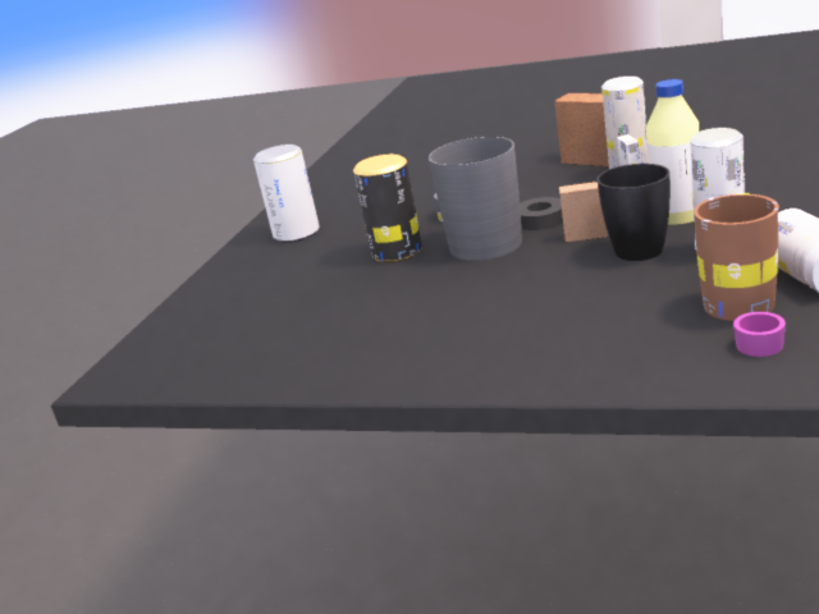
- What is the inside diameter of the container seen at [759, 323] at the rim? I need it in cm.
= 3.5
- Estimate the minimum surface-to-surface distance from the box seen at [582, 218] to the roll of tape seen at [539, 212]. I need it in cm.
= 3.6
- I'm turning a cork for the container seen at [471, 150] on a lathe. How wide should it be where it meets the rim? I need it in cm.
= 10.0
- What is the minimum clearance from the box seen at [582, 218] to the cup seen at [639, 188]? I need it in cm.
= 2.3
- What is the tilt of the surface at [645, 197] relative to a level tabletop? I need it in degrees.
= 88
